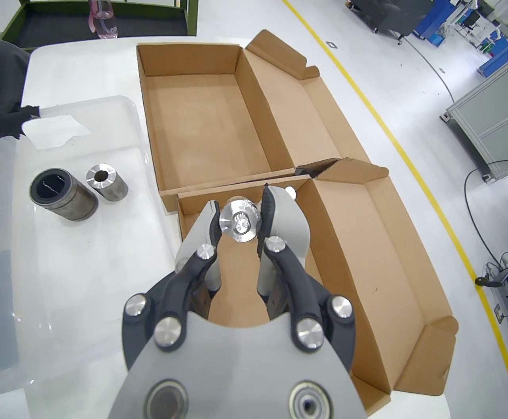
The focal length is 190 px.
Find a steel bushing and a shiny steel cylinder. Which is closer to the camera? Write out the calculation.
Steel bushing: at (107, 182), depth ≈ 25.9 cm
Shiny steel cylinder: at (237, 227), depth ≈ 11.5 cm
Compare the depths: 11.5 < 25.9
Closer to the camera: shiny steel cylinder
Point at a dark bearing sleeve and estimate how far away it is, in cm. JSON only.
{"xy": [63, 195], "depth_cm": 22.1}
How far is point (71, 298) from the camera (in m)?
0.242
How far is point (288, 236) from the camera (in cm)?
10.0
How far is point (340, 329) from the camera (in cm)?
6.4
